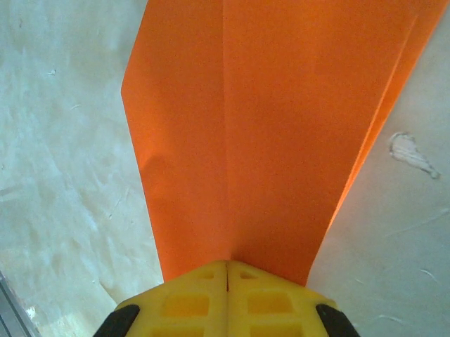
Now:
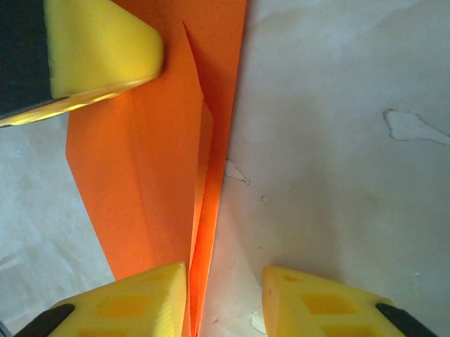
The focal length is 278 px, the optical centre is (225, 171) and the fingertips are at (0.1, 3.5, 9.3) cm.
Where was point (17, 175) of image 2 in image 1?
[44, 100]
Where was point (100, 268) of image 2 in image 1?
[139, 235]
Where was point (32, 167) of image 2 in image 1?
[68, 94]
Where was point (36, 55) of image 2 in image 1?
out of view
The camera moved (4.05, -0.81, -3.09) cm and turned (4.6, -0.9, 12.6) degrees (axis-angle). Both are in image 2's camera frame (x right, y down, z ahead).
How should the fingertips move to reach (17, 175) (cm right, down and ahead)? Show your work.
Same point in image 1: (44, 100)
Lens distortion: small
Corrected for the turn = (44, 100) rotated by (-4.6, 0.9, -12.6) degrees = (44, 163)
Parallax in x = 44 - 17 = 27 px
Pixels from centre = 44 - 225 = -181 px
Depth = (focal length × move right - pixels from centre × move ahead) / parallax = (278 × 4.05 - (-181) × (-3.09)) / 27 = (1125.9 - 559.29) / 27 = 566.61 / 27 = 21.0 cm
Right of the camera ≈ -15.9 cm
Down from the camera ≈ 0.3 cm
Offset = (right, down, depth) - fingertips = (-15.9, 0.3, 21.0) - (0.1, 3.5, 9.3) = (-16.0, -3.2, 11.7) cm
Between the fingers? no
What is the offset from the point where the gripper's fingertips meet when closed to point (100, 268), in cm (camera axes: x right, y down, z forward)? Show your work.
Same point in image 1: (139, 235)
Lens distortion: small
Corrected for the turn = (139, 235) rotated by (-4.6, 0.9, -12.6) degrees = (160, 276)
Parallax in x = 160 - 100 = 60 px
Pixels from centre = 160 - 225 = -65 px
Depth = (focal length × move right - pixels from centre × move ahead) / parallax = (278 × 4.05 - (-65) × (-3.09)) / 60 = (1125.9 - 200.85) / 60 = 925.05 / 60 = 15.4 cm
Right of the camera = (x - centre x) × depth / focal length = (100 - 225) × 15.4 / 278 = -6.9 cm
Down from the camera = (y - centre y) × depth / focal length = (268 - 171) × 15.4 / 278 = 5.4 cm
Offset = (right, down, depth) - fingertips = (-6.9, 5.4, 15.4) - (0.1, 3.5, 9.3) = (-7.0, 1.9, 6.1) cm
Between the fingers? no
